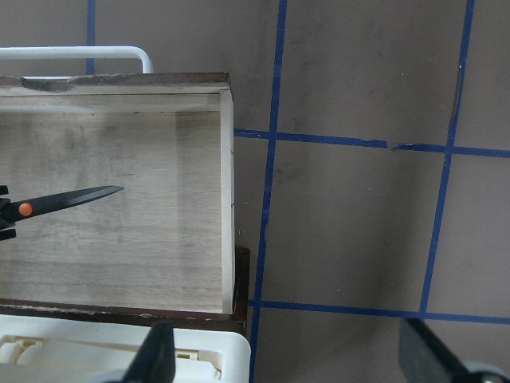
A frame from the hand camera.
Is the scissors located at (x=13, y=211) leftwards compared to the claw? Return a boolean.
True
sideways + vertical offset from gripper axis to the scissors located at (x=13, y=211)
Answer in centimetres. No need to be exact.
left: 22, then up: 3
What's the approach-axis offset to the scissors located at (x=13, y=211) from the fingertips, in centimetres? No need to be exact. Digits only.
16
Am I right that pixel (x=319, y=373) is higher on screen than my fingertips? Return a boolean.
False
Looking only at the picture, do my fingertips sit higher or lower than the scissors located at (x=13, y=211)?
Lower
